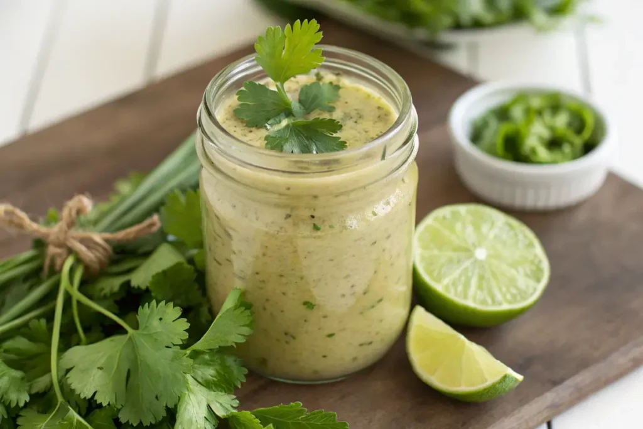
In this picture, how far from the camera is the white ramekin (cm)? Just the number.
50.0
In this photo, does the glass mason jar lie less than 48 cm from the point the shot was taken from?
Yep
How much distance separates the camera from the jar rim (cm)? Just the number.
36.8
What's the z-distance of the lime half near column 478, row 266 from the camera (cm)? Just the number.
44.6
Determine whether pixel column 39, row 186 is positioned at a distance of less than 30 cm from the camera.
Nope
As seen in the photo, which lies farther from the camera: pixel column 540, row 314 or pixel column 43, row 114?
pixel column 43, row 114
